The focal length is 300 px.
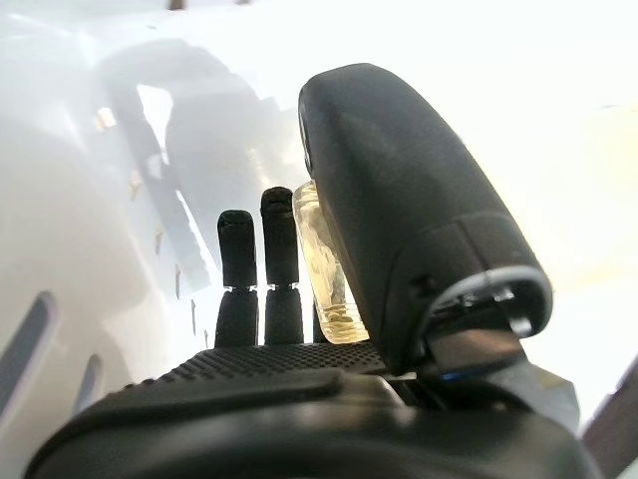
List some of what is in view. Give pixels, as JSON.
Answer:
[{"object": "bottle", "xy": [324, 270]}]

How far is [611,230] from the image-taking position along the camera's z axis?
0.231 meters

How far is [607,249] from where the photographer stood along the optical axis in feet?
0.778

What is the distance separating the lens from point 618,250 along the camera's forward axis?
232mm

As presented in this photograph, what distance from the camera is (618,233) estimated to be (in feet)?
0.748
